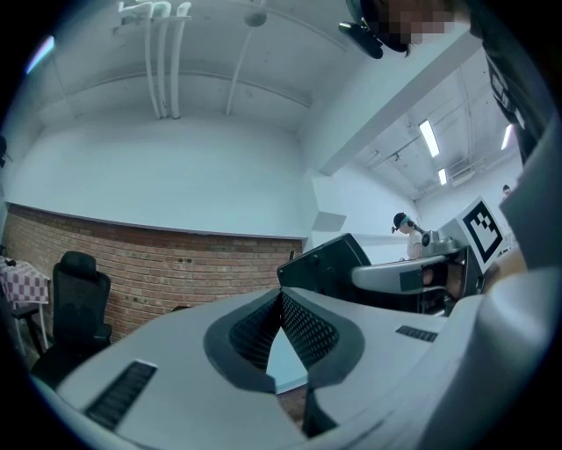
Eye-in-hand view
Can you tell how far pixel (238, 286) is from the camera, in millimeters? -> 976 millimeters
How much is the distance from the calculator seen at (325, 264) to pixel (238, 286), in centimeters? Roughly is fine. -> 102 centimeters
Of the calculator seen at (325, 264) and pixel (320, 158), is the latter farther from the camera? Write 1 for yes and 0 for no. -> 1
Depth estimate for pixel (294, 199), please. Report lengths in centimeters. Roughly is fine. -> 136 centimeters
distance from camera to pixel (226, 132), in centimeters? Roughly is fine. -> 129 centimeters
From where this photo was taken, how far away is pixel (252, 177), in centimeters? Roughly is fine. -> 123 centimeters
